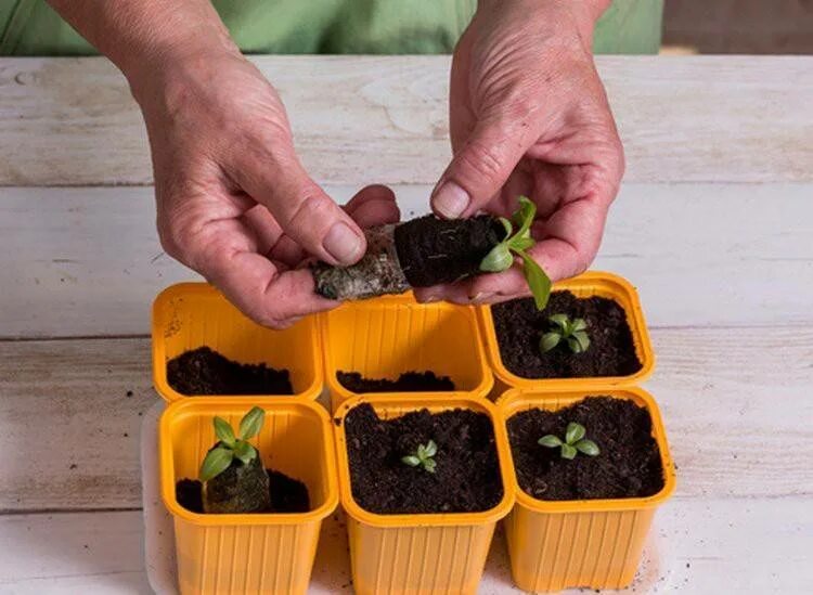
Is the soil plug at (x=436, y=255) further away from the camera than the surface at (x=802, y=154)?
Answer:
no
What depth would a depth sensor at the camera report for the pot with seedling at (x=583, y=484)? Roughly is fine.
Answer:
Depth: 98 cm.
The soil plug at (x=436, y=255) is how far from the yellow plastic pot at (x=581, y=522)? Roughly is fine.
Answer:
Best guess: 13 cm.
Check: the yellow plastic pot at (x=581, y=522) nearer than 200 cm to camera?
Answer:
yes
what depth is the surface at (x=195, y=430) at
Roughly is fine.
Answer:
I'd estimate 99 cm.
